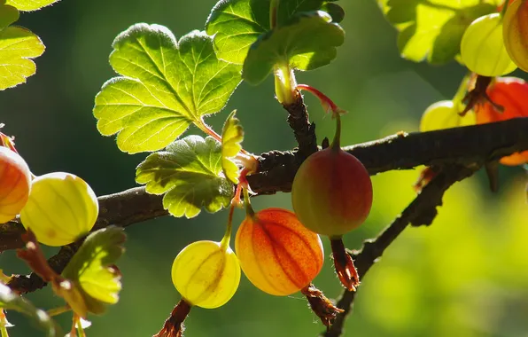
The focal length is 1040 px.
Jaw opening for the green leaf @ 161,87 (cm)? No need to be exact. Somewhere near 3 centimeters.
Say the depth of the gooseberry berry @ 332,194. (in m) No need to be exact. It's roughly 0.17 meters from the lens.
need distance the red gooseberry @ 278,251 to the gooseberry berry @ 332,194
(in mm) They're about 21 millimeters apart.
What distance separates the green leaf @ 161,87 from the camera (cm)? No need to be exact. Around 20 centimeters.
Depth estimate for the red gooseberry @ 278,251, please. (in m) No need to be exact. Close to 0.19 meters.
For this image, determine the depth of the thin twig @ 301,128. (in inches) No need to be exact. Depth: 8 inches.
